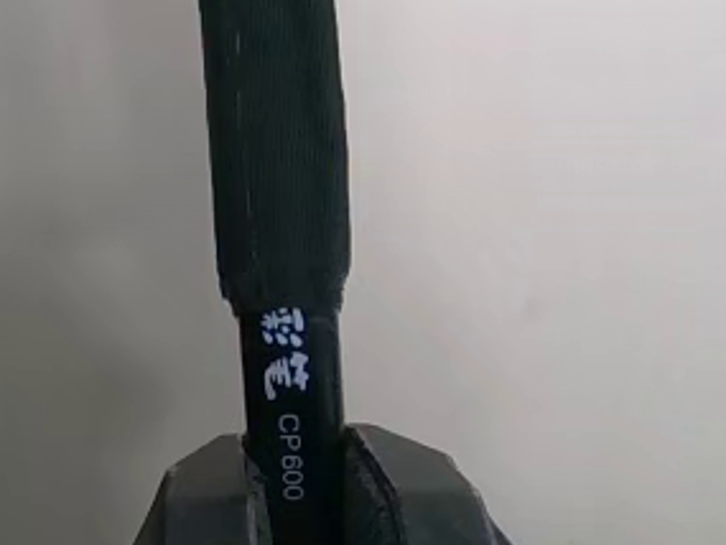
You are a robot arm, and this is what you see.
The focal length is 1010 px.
<question>Guess how far the surface at (566, 227) is from the lens. Round it.</question>
<answer>0.13 m or so.</answer>
<question>Please tell me the depth of the surface at (1, 352) as seen from the camera. Round it.</question>
<answer>I'd estimate 0.12 m.</answer>
<question>So how far is the red marker at pixel (276, 146) from the surface at (87, 452)? Round it.</question>
<answer>Around 0.05 m, point to point.</answer>
<question>Which is nearer to the camera, would you say: the red marker at pixel (276, 146) or the surface at (87, 452)?</question>
<answer>That would be the red marker at pixel (276, 146).</answer>
<question>Order the surface at (408, 462) and the surface at (34, 159) by distance to the camera: which is closest?</question>
<answer>The closer one is the surface at (408, 462).</answer>
<question>Range to the surface at (350, 487)? Round it.</question>
<answer>I'd say 0.09 m.</answer>
<question>Estimate depth: the surface at (87, 314). Round it.</question>
<answer>0.12 m from the camera.</answer>
